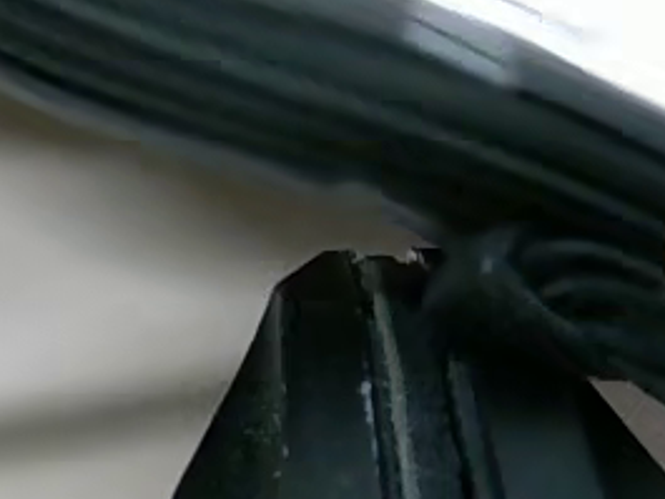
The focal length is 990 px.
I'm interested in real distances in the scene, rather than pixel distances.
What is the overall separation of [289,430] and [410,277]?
1.7 cm

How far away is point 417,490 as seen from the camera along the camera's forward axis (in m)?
0.063

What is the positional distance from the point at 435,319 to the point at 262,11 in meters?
0.031

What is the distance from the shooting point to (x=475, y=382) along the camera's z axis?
0.226 ft

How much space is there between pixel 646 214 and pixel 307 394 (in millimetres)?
30

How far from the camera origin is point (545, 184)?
0.079 m

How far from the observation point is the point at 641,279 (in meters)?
0.076

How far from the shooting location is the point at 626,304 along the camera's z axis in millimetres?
74

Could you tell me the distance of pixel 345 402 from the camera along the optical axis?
0.221 feet

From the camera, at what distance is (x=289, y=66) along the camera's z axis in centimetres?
8.3

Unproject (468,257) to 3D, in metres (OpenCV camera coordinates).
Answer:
(0.010, 0.000, 0.074)

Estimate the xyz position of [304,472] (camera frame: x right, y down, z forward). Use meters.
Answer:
(-0.002, 0.014, 0.063)

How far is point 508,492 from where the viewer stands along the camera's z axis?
0.208 feet

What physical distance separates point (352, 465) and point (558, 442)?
0.014 metres

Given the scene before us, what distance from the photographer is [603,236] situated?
78 millimetres

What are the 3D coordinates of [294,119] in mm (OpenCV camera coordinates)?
(-3, -11, 84)
